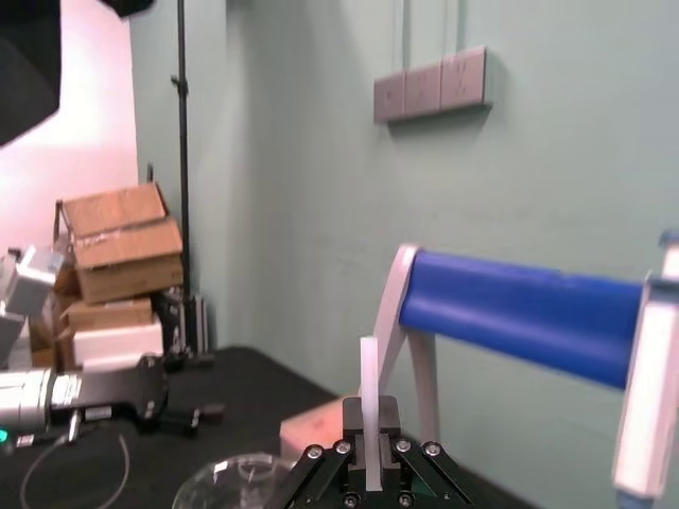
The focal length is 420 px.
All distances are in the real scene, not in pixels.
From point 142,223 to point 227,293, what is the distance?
0.480 m

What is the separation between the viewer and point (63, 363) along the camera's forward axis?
6.599 feet

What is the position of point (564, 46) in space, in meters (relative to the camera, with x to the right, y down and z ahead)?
(0.332, -0.324, 0.622)

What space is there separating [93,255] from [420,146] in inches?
53.88

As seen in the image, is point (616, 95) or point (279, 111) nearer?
point (616, 95)

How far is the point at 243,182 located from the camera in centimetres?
144.3

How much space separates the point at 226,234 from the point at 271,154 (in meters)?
0.432

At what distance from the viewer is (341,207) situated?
1.053 m

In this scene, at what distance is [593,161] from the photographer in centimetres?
60.6

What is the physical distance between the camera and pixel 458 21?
75.4cm

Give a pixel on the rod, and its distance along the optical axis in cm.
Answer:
(368,383), 16.0 cm

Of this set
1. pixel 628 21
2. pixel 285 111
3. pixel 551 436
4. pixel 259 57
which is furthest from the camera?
pixel 259 57

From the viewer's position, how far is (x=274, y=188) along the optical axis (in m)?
1.290

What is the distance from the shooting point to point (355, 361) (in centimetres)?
106.1

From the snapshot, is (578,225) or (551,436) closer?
(578,225)

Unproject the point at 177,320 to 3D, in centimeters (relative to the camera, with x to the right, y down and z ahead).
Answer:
(-66.2, 23.8, 166.2)

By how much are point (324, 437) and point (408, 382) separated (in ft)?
1.644

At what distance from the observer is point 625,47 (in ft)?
1.853
